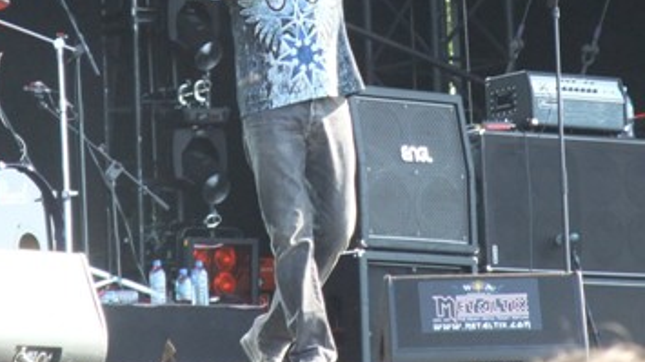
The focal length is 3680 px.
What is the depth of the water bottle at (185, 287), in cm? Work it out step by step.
Opposite edges: (184, 267), (184, 302)
Real span ≈ 17.9 cm
Span in the image = 302 - 267 = 35 px
Depth = focal length · real span / span in the image = 3680 · 17.9 / 35 = 1882.1 cm
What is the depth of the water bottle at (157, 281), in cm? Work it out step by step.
Opposite edges: (156, 259), (158, 304)
Real span ≈ 22.8 cm
Span in the image = √((158 - 156)² + (304 - 259)²) = 45 px
Depth = focal length · real span / span in the image = 3680 · 22.8 / 45 = 1864.5 cm
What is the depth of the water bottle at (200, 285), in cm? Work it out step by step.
Opposite edges: (198, 259), (202, 305)
Real span ≈ 23.6 cm
Span in the image = √((202 - 198)² + (305 - 259)²) = 46 px
Depth = focal length · real span / span in the image = 3680 · 23.6 / 46 = 1888.0 cm
